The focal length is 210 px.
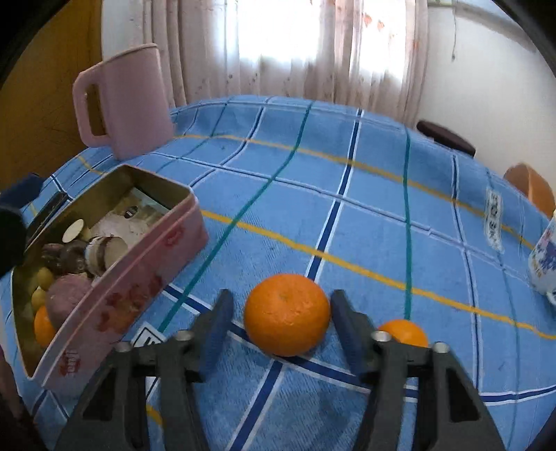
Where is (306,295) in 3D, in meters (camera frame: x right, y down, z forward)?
(0.013, 0.028, 0.105)

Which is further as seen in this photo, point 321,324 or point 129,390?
point 321,324

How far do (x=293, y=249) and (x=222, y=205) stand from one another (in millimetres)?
86

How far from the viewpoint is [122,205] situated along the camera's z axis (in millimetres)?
200

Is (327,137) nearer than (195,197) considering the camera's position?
No

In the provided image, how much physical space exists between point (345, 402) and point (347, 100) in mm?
1568

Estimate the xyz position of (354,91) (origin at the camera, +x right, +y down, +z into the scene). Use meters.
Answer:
(0.519, -1.037, 1.163)

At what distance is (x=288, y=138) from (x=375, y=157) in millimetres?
126

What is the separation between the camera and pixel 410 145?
22.8 cm

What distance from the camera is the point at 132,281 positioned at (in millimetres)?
108

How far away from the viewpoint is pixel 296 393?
9.5cm

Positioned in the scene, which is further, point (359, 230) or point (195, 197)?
point (359, 230)

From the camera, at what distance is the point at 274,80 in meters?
0.91

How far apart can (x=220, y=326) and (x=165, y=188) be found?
0.13 m

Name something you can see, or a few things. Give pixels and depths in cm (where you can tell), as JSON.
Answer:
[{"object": "smaller orange", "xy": [403, 333], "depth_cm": 9.3}, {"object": "large orange", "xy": [287, 314], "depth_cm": 9.8}, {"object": "white mug", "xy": [546, 263]}, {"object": "tin", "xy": [139, 288], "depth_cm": 11.5}]

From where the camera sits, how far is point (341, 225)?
0.600ft

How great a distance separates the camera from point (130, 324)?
0.11 m

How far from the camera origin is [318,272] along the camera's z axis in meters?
0.15
